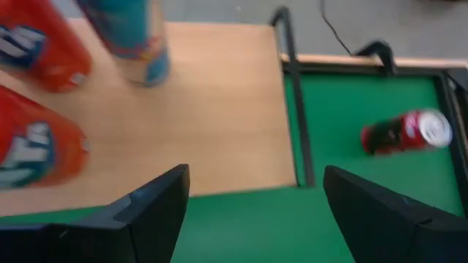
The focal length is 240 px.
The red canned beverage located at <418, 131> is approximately 0.054 meters in width.
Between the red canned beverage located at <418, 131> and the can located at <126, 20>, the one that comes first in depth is the can.
